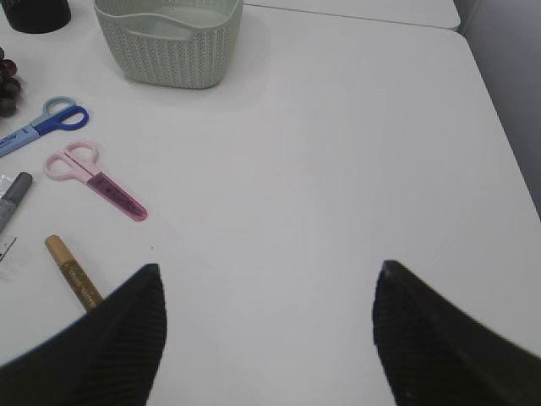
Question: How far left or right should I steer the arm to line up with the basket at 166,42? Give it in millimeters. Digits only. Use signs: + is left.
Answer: 101

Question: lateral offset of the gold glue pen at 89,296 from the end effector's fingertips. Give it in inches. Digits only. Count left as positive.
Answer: 5.4

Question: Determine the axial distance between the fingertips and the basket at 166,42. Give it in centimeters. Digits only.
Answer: 36.7

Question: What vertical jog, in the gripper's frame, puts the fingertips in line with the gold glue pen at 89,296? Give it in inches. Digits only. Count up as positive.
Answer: -5.5

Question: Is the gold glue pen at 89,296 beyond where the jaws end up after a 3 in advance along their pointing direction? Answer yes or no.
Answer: Yes.

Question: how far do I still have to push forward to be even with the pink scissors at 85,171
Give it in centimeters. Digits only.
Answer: 28.7

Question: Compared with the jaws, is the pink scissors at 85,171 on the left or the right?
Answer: left

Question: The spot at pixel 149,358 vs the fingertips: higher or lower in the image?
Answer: Lower.

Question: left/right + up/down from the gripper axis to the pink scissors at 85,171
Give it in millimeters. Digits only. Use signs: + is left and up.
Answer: [175, -84]

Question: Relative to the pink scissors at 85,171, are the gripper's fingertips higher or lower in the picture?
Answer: Lower.

